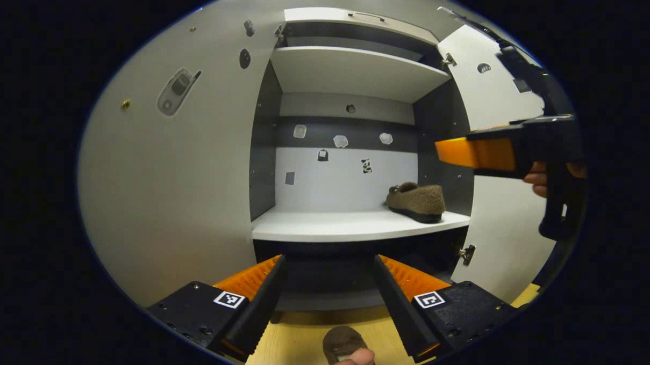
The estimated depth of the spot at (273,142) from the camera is 46.7 cm.
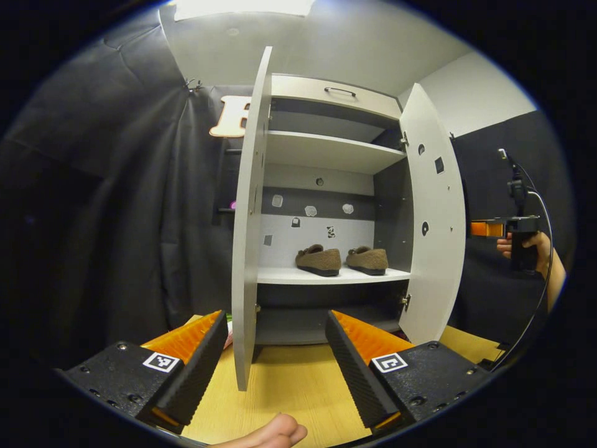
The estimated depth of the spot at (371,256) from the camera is 52.8 cm.
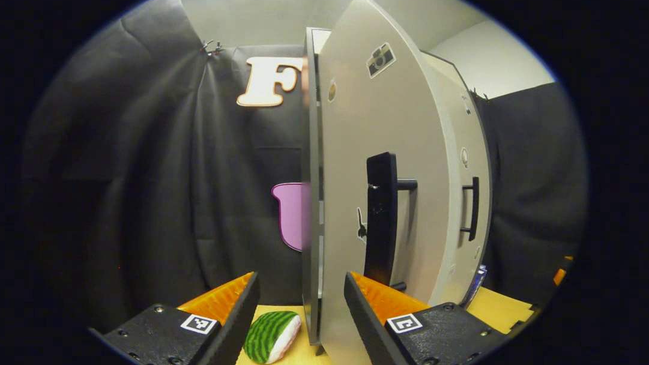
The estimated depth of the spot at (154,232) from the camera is 34.7 cm.
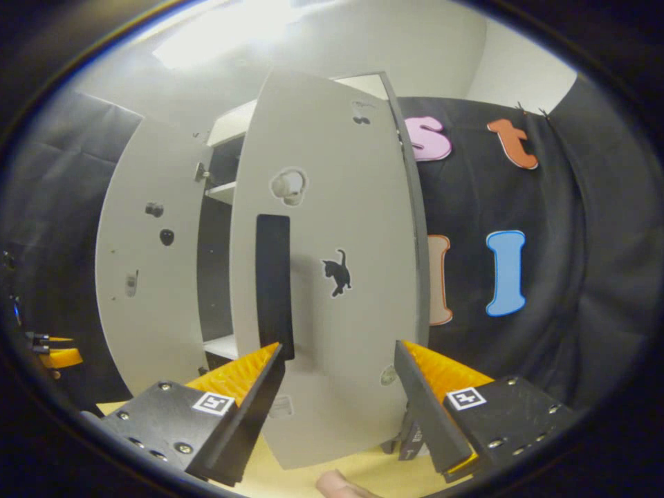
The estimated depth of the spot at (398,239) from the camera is 31.9 cm.
